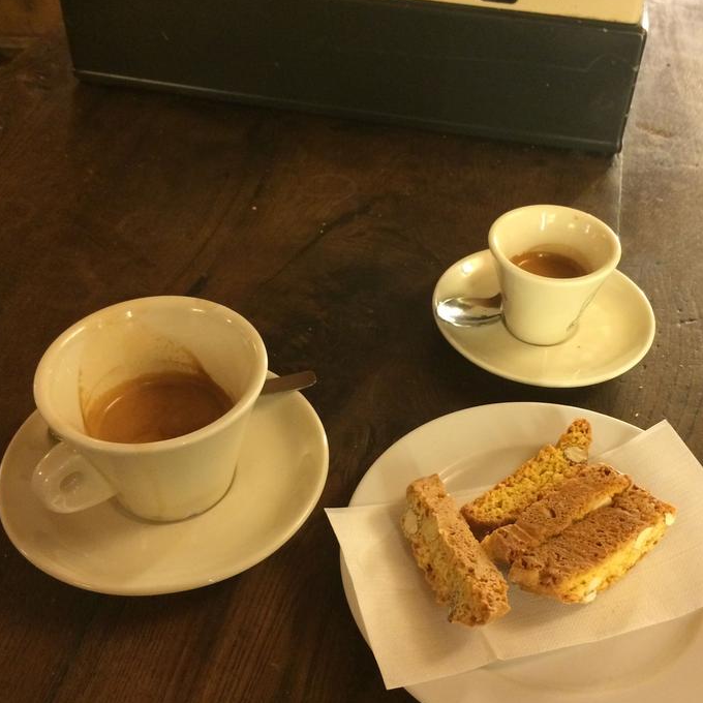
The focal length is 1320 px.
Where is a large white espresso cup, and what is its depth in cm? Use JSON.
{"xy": [124, 362], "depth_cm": 58.8}
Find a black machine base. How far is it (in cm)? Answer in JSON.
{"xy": [334, 42], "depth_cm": 83.6}
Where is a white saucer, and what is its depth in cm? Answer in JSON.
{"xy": [576, 678], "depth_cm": 52.4}
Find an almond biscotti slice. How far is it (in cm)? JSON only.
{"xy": [593, 548], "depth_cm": 55.1}
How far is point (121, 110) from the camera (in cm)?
88.0
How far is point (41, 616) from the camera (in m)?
0.554
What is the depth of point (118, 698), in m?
0.530
